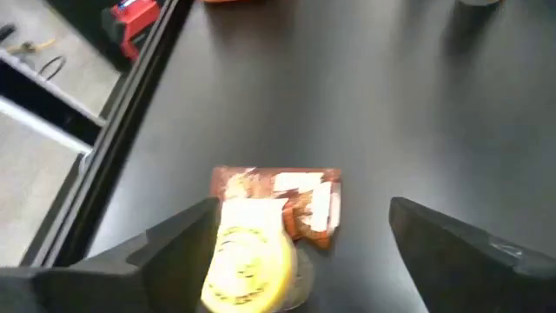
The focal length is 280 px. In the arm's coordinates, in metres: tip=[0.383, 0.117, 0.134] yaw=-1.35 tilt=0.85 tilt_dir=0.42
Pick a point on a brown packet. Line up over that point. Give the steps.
Brown packet: at (307, 186)
Spot straight below the gripper: (330, 259)
Offset right in the picture ≈ -0.014 m
Offset up in the picture ≈ 0.058 m
Picture right, in the arm's axes = (cos(yaw), sin(yaw)) = (cos(-1.35), sin(-1.35)) = (0.219, -0.976)
Picture up, in the arm's axes = (-sin(yaw), cos(yaw)) = (0.976, 0.219)
Move = offset right × picture right + offset up × picture up = -0.014 × (0.219, -0.976) + 0.058 × (0.976, 0.219) = (0.054, 0.026) m
Target = tip + move = (0.383, 0.117) + (0.054, 0.026) = (0.437, 0.143) m
Length of the move = √(0.054² + 0.026²) = 0.060 m
Lined up already (within 0.02 m)? 0.060 ≥ 0.02, so no
